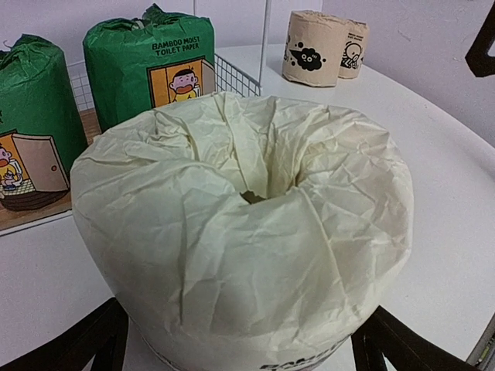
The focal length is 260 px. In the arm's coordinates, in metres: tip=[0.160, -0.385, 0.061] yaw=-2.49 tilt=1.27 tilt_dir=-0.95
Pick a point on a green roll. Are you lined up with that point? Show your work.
Green roll: at (150, 62)
Going straight down, the gripper lands at: (239, 317)
Gap right in the image ≈ -0.069 m
Gap up in the image ≈ 0.149 m
Image right, in the arm's axes = (cos(yaw), sin(yaw)) = (cos(-2.49), sin(-2.49)) = (-0.795, -0.606)
Image up, in the arm's axes = (-sin(yaw), cos(yaw)) = (0.606, -0.795)
Move = gap right * image right + gap up * image up = -0.069 * (-0.795, -0.606) + 0.149 * (0.606, -0.795) = (0.145, -0.077) m
New position = tip + move = (0.160, -0.385) + (0.145, -0.077) = (0.305, -0.462) m
Length of the move = sqrt(0.145^2 + (-0.077)^2) = 0.164 m
Lined up (within 0.02 m)? 0.164 >= 0.02, so no
